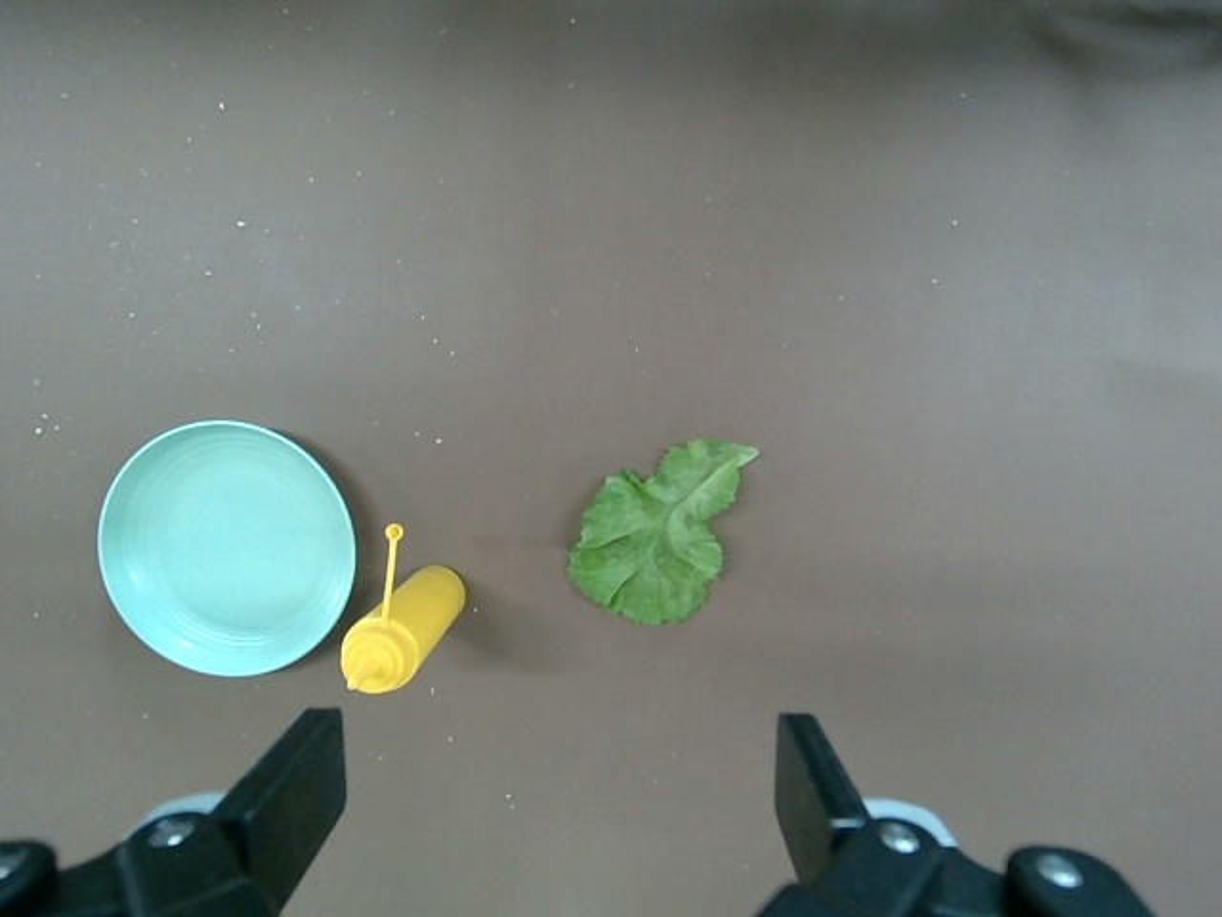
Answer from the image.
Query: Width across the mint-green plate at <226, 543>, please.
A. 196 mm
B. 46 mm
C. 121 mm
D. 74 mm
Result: A.
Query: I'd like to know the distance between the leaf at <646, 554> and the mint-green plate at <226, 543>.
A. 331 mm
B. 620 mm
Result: A.
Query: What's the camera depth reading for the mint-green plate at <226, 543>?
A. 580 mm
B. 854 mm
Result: A.
